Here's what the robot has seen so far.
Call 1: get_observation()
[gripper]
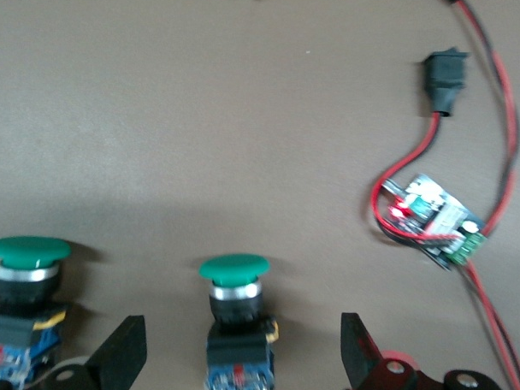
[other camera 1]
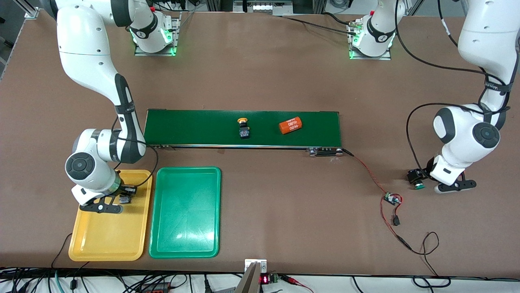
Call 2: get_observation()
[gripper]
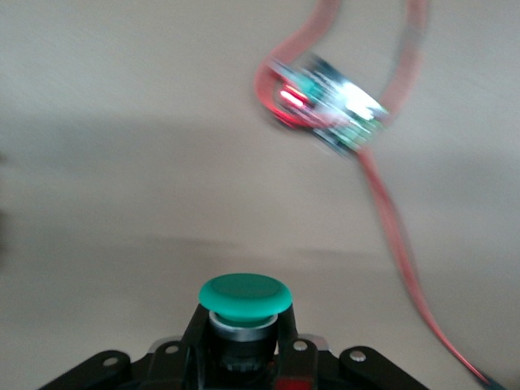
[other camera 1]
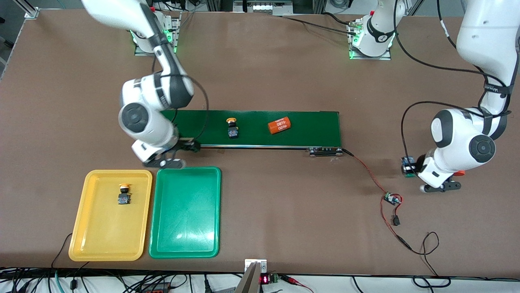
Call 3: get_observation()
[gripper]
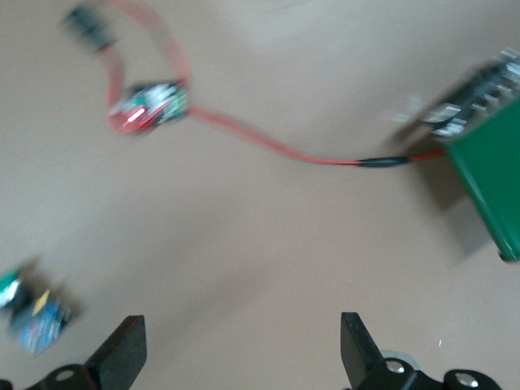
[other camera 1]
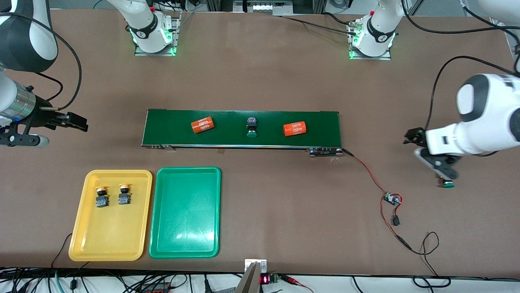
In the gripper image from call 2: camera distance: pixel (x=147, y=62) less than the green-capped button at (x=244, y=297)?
No.

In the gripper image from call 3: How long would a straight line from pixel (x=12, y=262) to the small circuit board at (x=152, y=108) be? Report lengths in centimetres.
21.5

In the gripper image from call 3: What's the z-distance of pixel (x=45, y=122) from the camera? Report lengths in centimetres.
31.8

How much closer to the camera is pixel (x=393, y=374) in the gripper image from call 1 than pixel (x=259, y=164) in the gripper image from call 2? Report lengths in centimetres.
10.5

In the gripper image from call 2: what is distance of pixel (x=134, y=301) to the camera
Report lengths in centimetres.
22.3

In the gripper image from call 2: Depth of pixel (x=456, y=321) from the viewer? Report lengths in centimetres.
22.6

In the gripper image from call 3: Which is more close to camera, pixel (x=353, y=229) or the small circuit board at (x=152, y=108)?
small circuit board at (x=152, y=108)

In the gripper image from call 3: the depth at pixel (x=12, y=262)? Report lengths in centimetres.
34.0

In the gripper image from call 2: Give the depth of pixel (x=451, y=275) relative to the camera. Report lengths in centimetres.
21.9

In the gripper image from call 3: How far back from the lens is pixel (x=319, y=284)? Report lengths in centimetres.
38.6

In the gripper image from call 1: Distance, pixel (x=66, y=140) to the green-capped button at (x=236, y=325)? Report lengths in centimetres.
15.4

